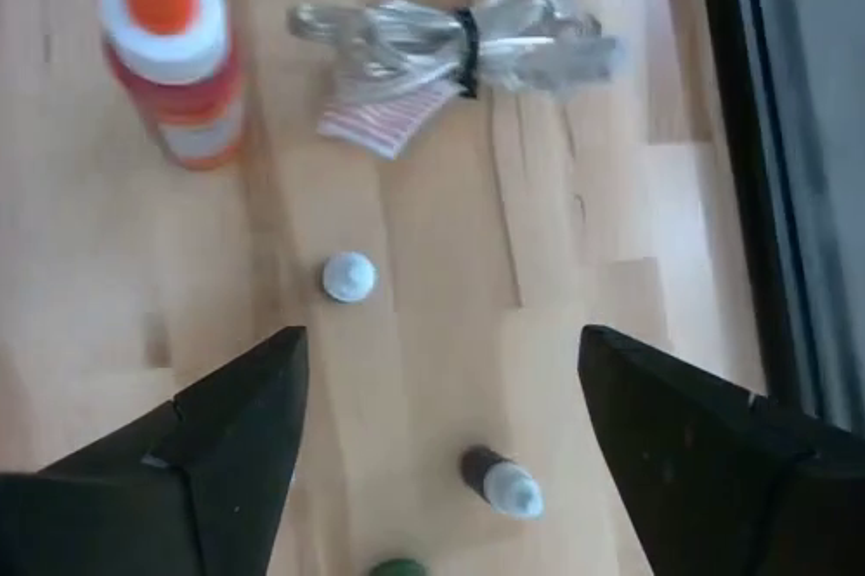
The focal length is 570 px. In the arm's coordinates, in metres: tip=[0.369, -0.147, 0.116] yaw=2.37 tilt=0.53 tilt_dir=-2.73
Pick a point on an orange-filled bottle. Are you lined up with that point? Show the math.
Orange-filled bottle: pixel (170, 49)
Going straight down, the gripper lands at: (364, 345)
Offset right in the picture ≈ -0.061 m
Offset up in the picture ≈ 0.069 m
Picture right, in the arm's axes = (cos(yaw), sin(yaw)) = (cos(2.37), sin(2.37)) = (-0.717, 0.697)
Picture up, in the arm's axes = (-sin(yaw), cos(yaw)) = (-0.697, -0.717)
Move = offset right · picture right + offset up · picture up = -0.061 · (-0.717, 0.697) + 0.069 · (-0.697, -0.717) = (-0.004, -0.092) m
New position = tip + move = (0.369, -0.147) + (-0.004, -0.092) = (0.365, -0.239) m
Distance to move = √((-0.004)² + (-0.092)²) = 0.092 m
Lined up (within 0.02 m)? 0.092 ≥ 0.02, so no
